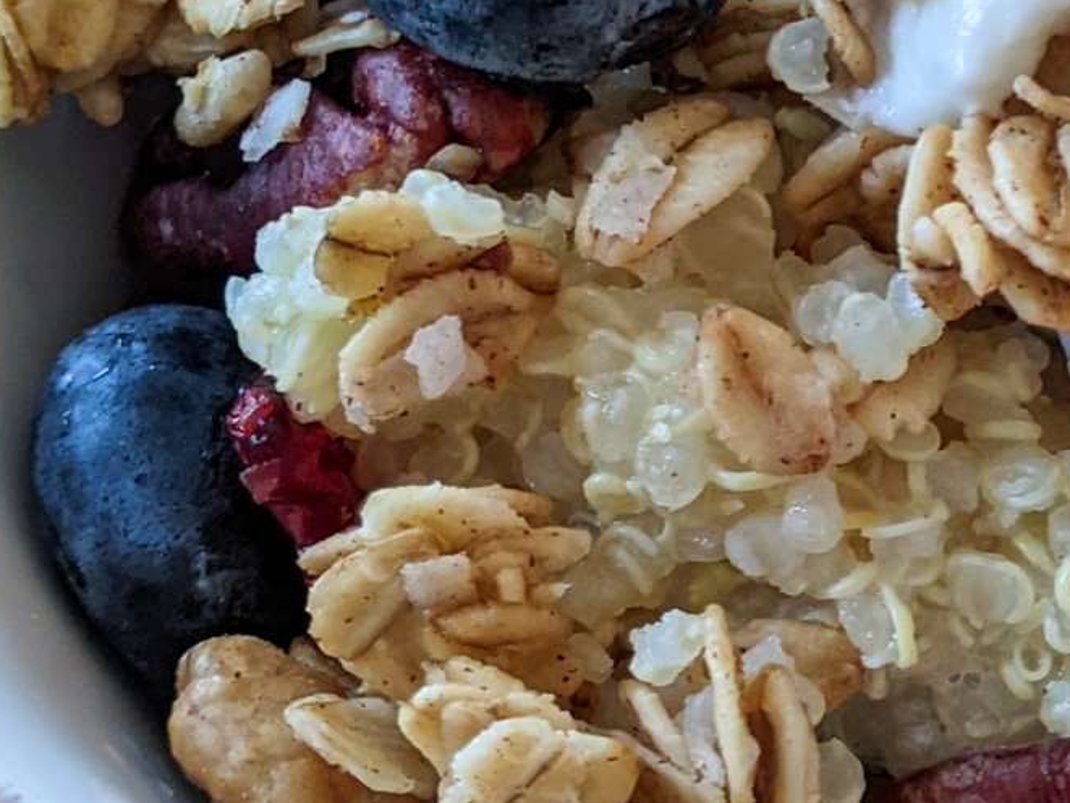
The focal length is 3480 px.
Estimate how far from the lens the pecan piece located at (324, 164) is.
15.4cm
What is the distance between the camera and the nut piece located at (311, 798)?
14.4cm
